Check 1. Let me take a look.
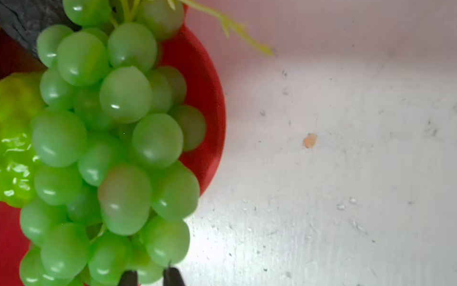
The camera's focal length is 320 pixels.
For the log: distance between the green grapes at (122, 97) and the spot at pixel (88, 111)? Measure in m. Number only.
0.018

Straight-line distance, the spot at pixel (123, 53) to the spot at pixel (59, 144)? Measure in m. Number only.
0.039

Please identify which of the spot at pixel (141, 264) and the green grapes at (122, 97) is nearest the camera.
green grapes at (122, 97)

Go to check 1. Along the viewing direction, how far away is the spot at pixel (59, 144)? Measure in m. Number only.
0.105

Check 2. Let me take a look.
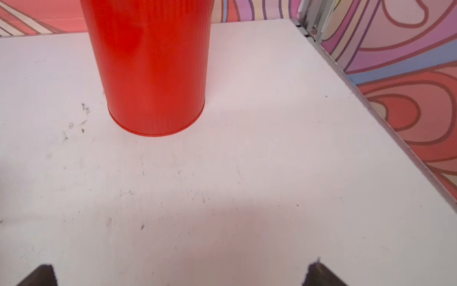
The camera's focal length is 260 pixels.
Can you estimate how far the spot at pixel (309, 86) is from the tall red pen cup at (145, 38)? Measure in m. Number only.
0.211

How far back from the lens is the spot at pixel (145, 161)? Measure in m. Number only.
0.225

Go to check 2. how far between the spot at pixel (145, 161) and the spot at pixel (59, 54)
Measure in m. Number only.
0.204

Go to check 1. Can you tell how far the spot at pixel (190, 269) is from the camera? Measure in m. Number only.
0.209

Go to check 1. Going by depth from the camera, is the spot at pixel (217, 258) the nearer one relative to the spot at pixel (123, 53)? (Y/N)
N

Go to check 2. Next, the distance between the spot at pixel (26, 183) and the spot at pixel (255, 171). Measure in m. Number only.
0.195

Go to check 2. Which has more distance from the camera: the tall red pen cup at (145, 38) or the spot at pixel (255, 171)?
spot at pixel (255, 171)

